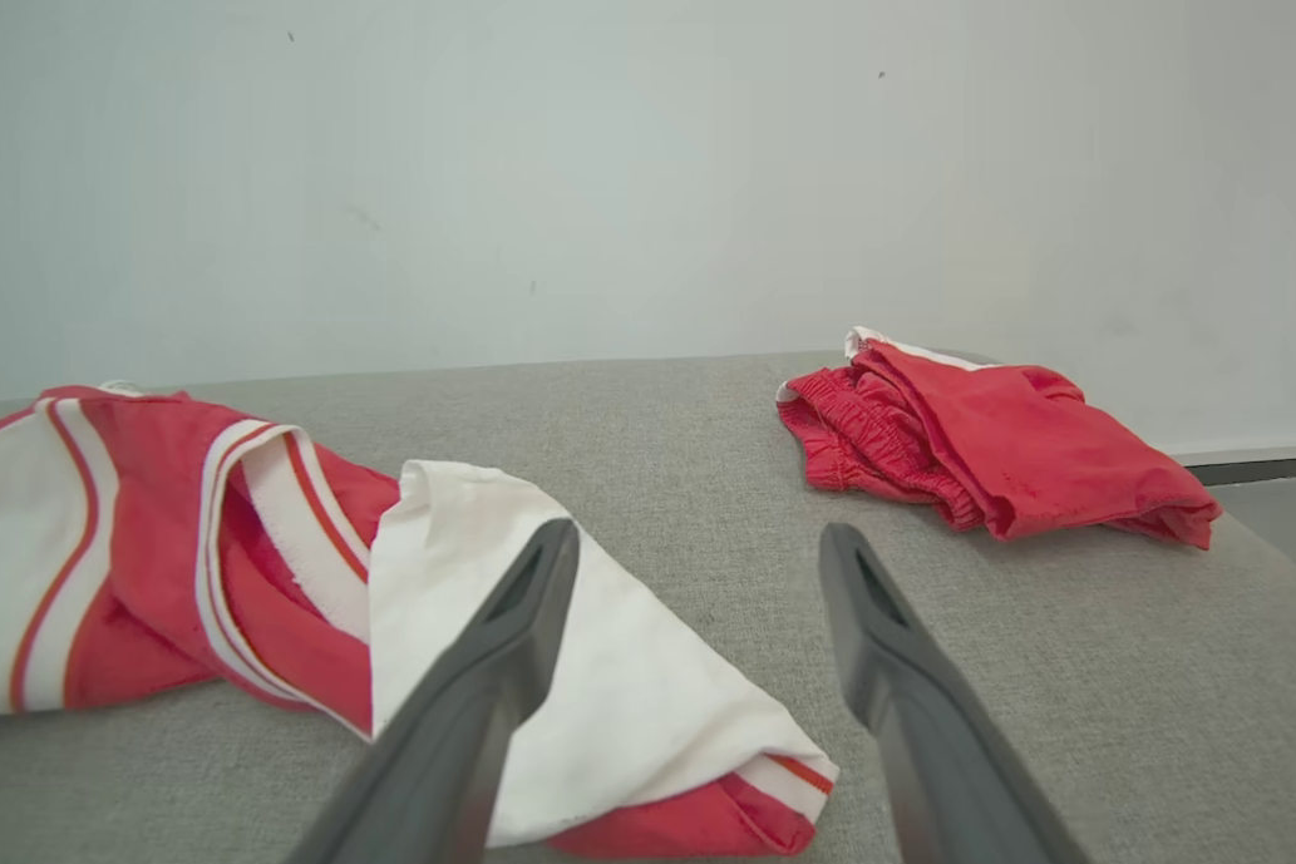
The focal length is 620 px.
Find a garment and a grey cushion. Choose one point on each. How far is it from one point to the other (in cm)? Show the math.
Garment: at (927, 428), depth ~ 27.1 cm
Grey cushion: at (1267, 766), depth ~ 18.1 cm
Difference in the image plane ~ 13.0 cm
Depth difference = 27.1 - 18.1 = 9.0 cm
Distance = sqrt(difference in the image plane**2 + depth difference**2) = sqrt(13.0**2 + 9.0**2) = 15.8 cm
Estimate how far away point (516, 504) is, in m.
0.204
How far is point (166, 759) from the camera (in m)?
0.178
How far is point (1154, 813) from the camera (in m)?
0.170
